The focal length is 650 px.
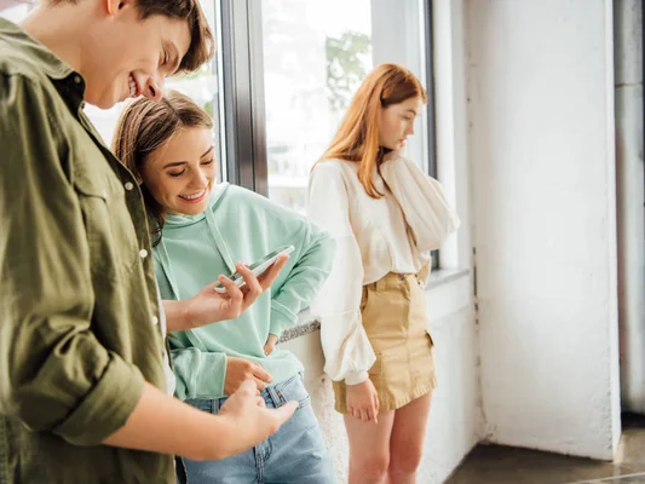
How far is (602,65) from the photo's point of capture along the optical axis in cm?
297

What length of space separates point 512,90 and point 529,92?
8 cm

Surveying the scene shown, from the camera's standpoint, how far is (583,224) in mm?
3083

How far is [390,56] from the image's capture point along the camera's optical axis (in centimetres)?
303

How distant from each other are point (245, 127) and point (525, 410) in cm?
216

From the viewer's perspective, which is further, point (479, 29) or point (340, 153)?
point (479, 29)

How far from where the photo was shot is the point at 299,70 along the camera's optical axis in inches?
91.3

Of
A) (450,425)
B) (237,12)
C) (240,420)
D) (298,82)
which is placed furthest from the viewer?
(450,425)

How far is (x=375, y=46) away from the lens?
292 cm

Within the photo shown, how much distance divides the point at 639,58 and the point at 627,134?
0.40 m

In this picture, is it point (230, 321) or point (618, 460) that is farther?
point (618, 460)

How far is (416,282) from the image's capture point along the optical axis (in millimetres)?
2063

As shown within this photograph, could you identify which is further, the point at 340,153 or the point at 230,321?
the point at 340,153

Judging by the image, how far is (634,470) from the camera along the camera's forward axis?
300 centimetres

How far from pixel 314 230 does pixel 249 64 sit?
750mm

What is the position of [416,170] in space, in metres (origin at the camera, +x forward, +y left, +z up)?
(2.05, -0.29, 0.23)

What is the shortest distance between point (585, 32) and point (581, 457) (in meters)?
2.00

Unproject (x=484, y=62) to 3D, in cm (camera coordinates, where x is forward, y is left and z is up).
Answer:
(323, -80, 88)

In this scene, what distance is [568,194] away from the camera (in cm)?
310

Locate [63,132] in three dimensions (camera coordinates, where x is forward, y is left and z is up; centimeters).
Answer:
(68, 27, 11)

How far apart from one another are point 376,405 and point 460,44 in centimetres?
203

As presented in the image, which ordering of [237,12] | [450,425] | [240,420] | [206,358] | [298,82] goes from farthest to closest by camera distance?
1. [450,425]
2. [298,82]
3. [237,12]
4. [206,358]
5. [240,420]

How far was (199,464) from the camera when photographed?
3.92 feet
